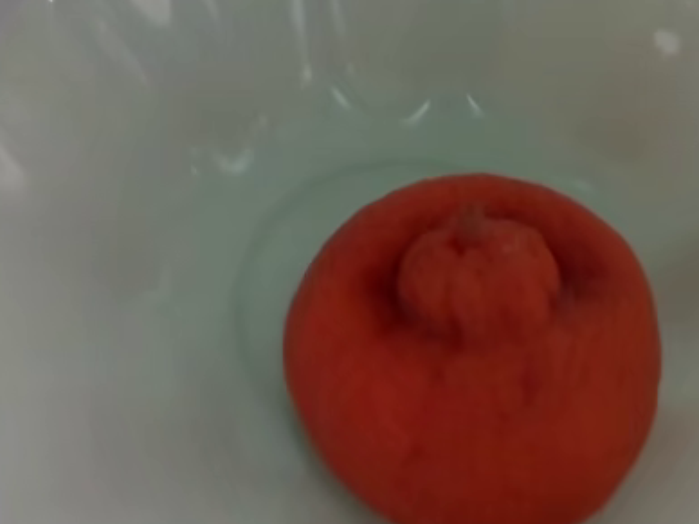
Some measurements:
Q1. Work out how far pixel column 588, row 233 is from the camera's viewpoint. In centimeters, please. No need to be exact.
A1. About 24 cm

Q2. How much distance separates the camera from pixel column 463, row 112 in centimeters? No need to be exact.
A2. About 32 cm

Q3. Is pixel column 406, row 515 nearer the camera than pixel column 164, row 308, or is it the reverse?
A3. Pixel column 406, row 515

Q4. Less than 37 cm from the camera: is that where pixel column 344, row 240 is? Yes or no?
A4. Yes

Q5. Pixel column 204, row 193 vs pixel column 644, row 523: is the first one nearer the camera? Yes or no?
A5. No

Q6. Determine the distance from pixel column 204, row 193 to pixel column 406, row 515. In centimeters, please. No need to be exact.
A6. About 11 cm

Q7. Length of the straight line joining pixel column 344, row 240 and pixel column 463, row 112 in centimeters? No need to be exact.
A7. About 9 cm

